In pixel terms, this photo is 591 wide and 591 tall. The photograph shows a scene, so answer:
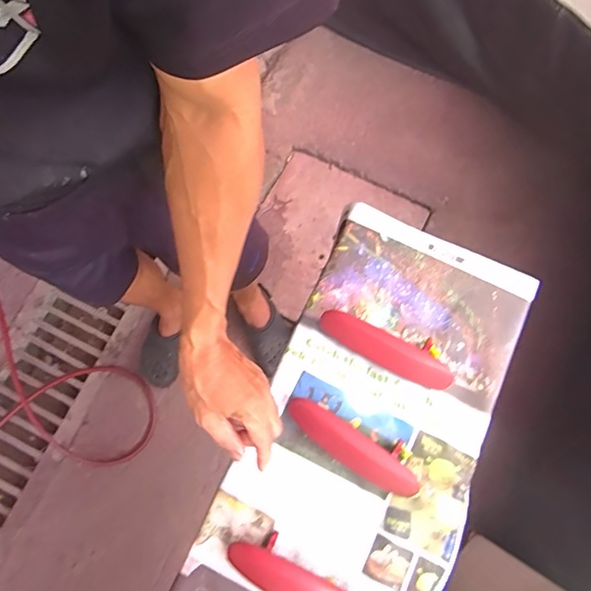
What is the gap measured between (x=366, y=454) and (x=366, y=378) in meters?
0.090

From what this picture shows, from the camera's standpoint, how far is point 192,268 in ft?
1.340

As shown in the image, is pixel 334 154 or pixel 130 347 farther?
pixel 334 154

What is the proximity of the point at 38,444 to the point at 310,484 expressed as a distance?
39.53 inches

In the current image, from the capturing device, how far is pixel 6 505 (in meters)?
1.189

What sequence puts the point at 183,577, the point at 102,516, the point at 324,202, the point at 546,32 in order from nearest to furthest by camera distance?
1. the point at 183,577
2. the point at 546,32
3. the point at 102,516
4. the point at 324,202

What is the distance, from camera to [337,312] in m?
0.554

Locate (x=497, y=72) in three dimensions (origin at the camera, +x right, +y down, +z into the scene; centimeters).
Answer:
(56.2, -62.3, 127.7)

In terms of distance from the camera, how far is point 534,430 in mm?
1113

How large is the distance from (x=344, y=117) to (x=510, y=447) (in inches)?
41.16

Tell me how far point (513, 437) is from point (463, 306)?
725 mm

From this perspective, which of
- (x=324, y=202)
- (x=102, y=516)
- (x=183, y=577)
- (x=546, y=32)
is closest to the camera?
(x=183, y=577)

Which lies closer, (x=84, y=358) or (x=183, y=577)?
(x=183, y=577)

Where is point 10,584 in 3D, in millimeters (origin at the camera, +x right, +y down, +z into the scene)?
(-710, 719, 1131)

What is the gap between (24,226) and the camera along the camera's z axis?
48.0cm

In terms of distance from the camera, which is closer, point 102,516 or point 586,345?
point 586,345

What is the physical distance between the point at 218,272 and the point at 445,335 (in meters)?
0.309

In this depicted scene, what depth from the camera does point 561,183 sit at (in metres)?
1.216

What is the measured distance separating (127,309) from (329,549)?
96.3 centimetres

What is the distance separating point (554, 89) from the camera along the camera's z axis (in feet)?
3.765

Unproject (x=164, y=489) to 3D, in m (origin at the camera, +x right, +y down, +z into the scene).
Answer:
(-0.344, 0.507, 1.199)

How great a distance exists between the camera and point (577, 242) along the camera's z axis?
1156 millimetres

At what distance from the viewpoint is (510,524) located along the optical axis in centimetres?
105.9
